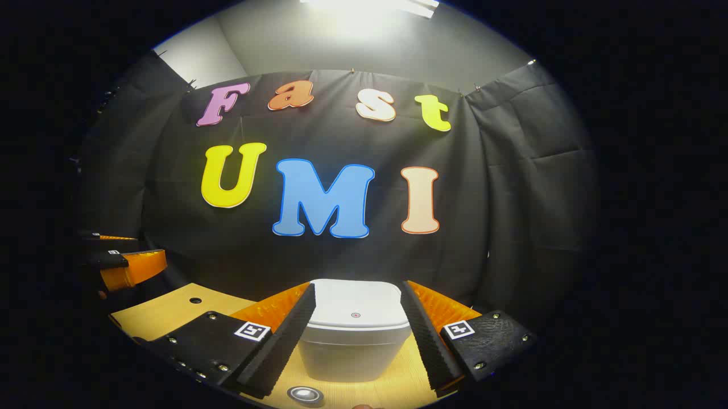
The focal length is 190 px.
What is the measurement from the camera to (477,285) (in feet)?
2.40

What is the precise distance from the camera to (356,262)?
0.64 metres

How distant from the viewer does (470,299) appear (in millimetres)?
729

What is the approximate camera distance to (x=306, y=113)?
2.195ft

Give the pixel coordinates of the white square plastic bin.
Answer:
[354, 335]

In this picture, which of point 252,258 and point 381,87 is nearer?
point 252,258

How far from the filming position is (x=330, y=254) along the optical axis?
0.63 metres

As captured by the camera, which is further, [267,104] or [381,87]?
[381,87]

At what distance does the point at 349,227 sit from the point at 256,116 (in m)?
0.69

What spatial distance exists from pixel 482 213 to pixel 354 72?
112.7 centimetres

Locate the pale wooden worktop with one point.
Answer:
[170, 309]

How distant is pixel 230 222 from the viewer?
0.58 metres

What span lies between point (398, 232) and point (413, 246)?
3.64 inches

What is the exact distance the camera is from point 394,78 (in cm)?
85.9

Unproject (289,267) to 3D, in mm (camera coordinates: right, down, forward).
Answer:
(-275, 251, 618)

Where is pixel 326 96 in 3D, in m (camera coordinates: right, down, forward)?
(-0.174, -0.605, 0.701)

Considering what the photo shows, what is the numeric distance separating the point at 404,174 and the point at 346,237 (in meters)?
0.37

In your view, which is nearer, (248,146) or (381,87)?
(248,146)

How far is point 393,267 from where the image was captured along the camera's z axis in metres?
0.66
